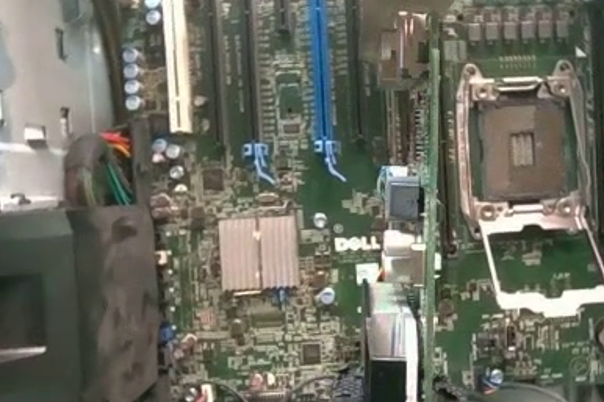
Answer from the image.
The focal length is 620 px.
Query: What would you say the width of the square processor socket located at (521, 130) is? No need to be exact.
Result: 52 mm.
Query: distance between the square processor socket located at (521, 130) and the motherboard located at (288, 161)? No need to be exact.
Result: 138 mm.
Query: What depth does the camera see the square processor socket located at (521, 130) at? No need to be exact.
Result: 361 mm.
